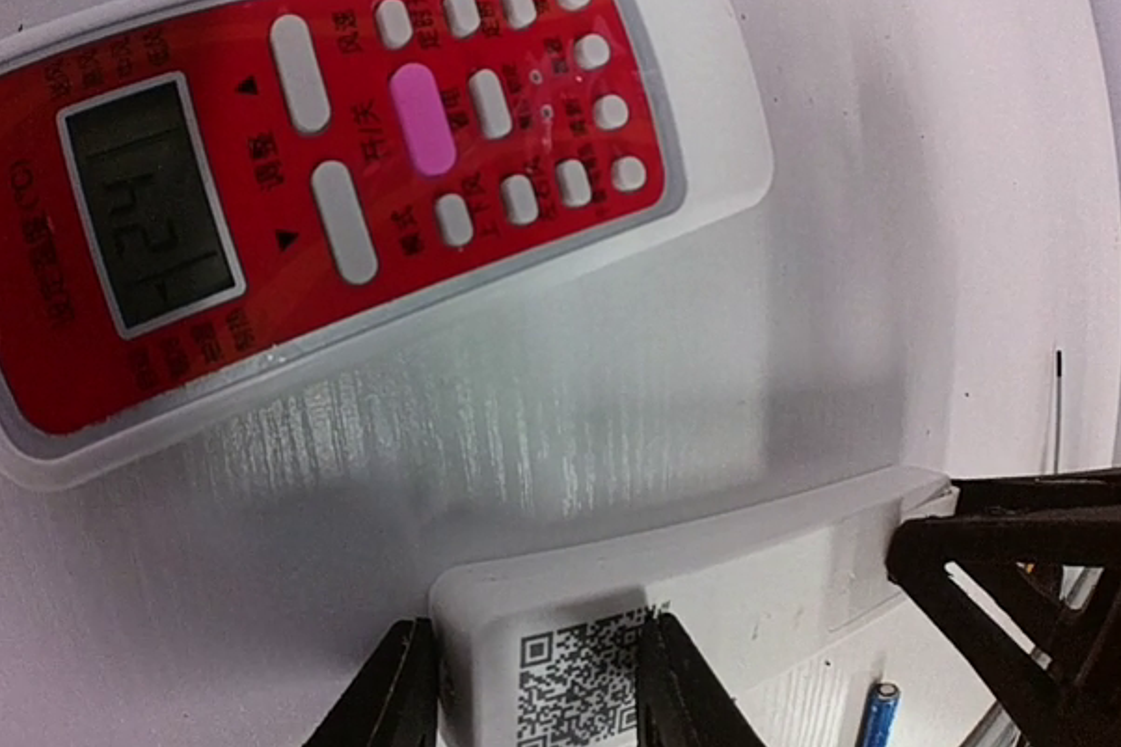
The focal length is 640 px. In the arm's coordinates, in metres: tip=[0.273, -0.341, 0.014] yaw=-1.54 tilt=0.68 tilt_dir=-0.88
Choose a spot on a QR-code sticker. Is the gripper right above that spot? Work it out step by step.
QR-code sticker: pixel (578, 667)
Going straight down, the gripper lands at: (532, 650)
Gap right in the image ≈ 0.003 m
Gap up in the image ≈ 0.001 m
Image right, in the arm's axes = (cos(yaw), sin(yaw)) = (cos(-1.54), sin(-1.54)) = (0.031, -1.000)
Image up, in the arm's axes = (-sin(yaw), cos(yaw)) = (1.000, 0.031)
Move = gap right × image right + gap up × image up = 0.003 × (0.031, -1.000) + 0.001 × (1.000, 0.031) = (0.001, -0.003) m
Goal = tip + move = (0.273, -0.341) + (0.001, -0.003) = (0.274, -0.344) m
Distance to move = √(0.001² + (-0.003)²) = 0.003 m
Lined up (within 0.02 m)? 0.003 < 0.02, so yes
